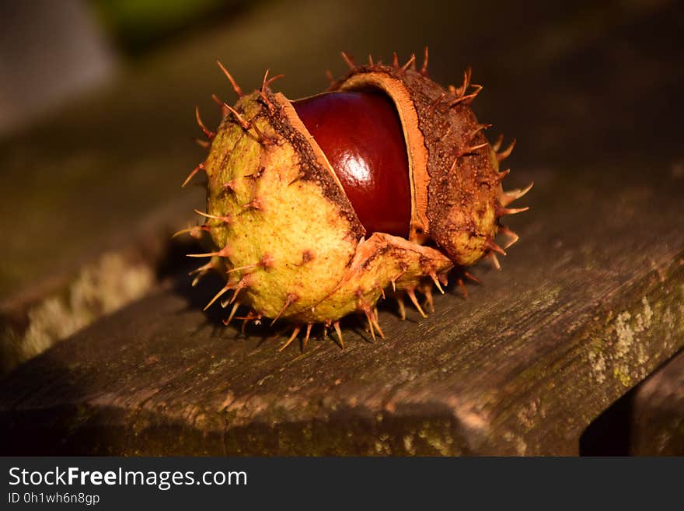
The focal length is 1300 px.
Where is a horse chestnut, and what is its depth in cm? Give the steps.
Pixel: (350, 196)
Opposite edges: (191, 233), (511, 149)
Size in the image = sqrt((511 - 191)^2 + (233 - 149)^2) = 331 px
Physical size: about 5.5 cm
Depth = focal length * physical size / size in the image = 1300 * 5.5 / 331 = 21.6 cm
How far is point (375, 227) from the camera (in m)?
0.217
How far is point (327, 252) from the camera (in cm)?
21.0
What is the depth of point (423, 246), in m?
0.221
